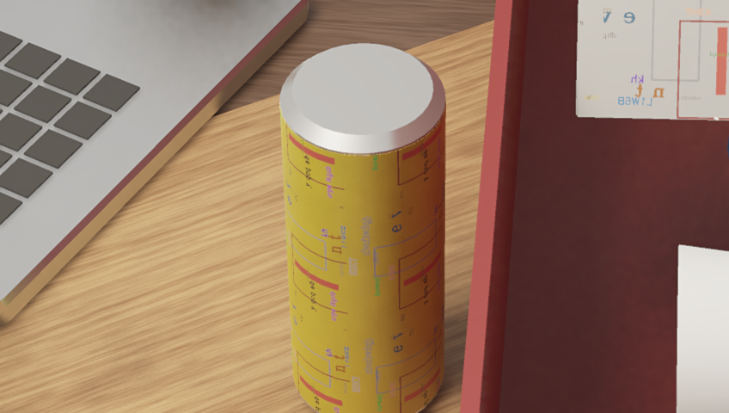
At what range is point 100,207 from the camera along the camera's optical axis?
0.994 metres

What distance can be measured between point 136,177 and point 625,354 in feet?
0.653

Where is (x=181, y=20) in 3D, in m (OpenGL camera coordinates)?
(-0.073, 0.075, -1.072)

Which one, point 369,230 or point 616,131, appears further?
point 616,131

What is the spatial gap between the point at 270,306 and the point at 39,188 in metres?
0.102

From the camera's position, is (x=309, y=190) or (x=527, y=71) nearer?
(x=309, y=190)

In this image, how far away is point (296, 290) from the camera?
0.895 m

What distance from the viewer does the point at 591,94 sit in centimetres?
83.3

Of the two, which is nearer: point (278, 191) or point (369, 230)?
point (369, 230)

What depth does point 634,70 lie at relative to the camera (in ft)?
2.727

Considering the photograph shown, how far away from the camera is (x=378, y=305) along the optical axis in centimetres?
88.1

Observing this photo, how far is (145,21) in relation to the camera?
1.072 metres

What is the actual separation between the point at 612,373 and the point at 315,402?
0.105 meters

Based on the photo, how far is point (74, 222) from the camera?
98.6 cm

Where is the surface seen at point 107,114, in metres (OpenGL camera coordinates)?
(-0.099, 0.036, -1.029)

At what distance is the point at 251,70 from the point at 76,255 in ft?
0.385

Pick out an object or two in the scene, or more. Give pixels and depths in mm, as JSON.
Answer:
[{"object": "can", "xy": [365, 229], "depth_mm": 857}]

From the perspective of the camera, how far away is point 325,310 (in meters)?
0.887
